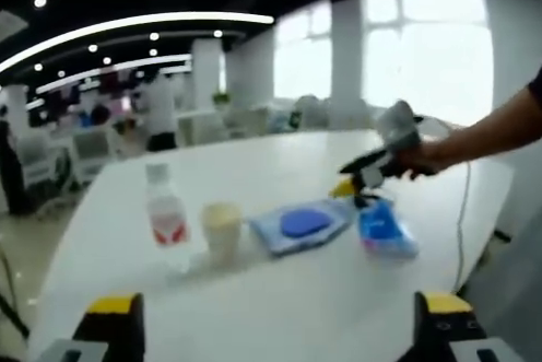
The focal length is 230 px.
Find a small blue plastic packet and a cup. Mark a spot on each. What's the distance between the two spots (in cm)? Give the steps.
Small blue plastic packet: at (384, 236), depth ≈ 39.2 cm
Cup: at (221, 218), depth ≈ 33.9 cm
Offset across the image ≈ 28.4 cm
Depth offset = 39.2 - 33.9 = 5.3 cm
Straight-line distance = sqrt(offset across the image^2 + depth offset^2) = sqrt(28.4^2 + 5.3^2) = 28.9 cm
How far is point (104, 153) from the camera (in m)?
1.777
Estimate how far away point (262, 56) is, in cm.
479.6
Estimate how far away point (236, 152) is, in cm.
98.9
